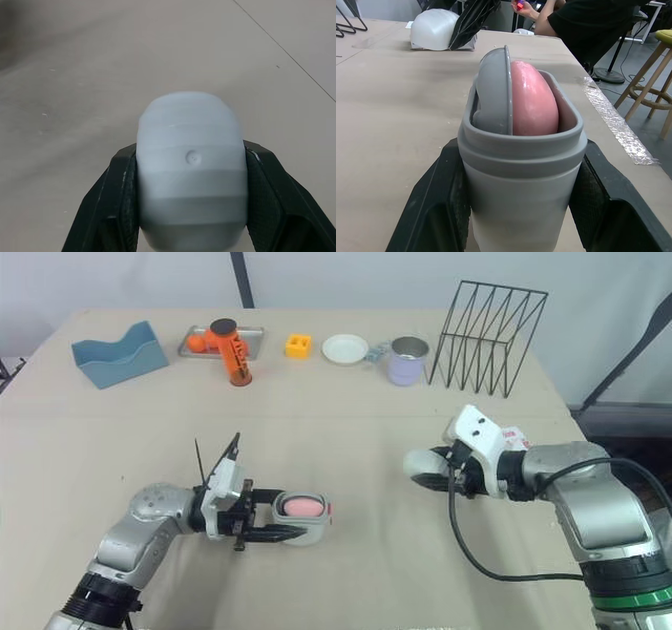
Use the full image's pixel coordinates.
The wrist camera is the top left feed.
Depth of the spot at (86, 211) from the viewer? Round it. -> about 6 centimeters
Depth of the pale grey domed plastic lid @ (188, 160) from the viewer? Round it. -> about 7 centimeters
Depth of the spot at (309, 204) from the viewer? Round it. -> about 6 centimeters
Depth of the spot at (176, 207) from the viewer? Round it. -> about 7 centimeters
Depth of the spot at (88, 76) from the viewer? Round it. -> about 17 centimeters
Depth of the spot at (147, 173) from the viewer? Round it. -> about 7 centimeters
